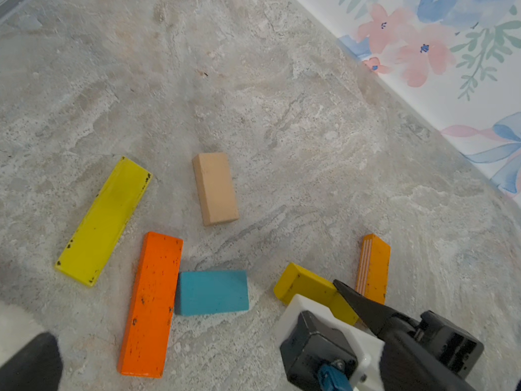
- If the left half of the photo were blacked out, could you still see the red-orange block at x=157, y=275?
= no
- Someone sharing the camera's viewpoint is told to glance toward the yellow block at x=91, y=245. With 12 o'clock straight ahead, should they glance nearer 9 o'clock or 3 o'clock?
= 9 o'clock
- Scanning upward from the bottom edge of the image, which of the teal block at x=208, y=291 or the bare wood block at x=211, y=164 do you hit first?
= the teal block
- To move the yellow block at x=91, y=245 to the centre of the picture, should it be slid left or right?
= right
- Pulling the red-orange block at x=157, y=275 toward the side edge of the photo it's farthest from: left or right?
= right
